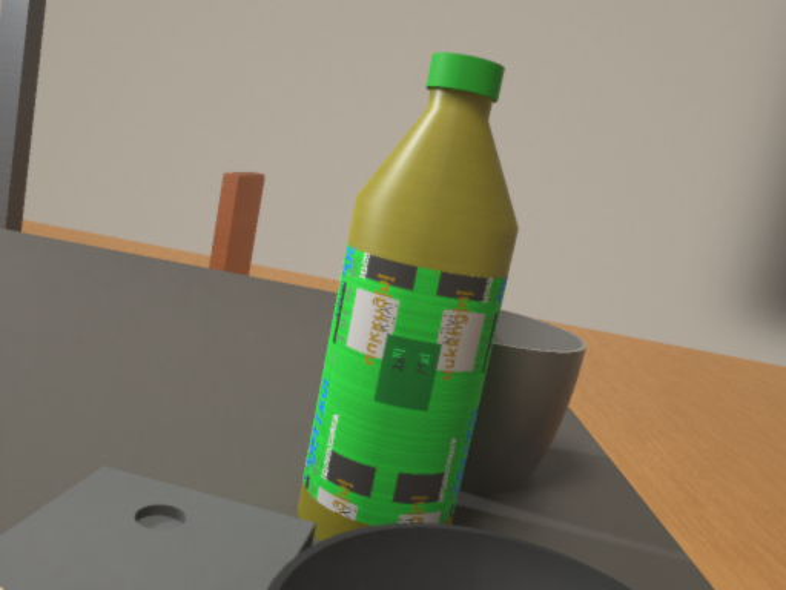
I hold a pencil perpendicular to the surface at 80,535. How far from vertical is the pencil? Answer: 0 degrees
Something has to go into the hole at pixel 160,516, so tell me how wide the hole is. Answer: 0.7 in
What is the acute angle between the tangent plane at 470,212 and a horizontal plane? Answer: 62 degrees
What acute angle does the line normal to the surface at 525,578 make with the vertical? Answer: 53 degrees
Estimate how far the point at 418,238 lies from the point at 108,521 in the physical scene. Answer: 5.7 in
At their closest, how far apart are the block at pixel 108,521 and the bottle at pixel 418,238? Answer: 0.9 in
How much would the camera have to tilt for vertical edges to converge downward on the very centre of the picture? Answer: 80 degrees
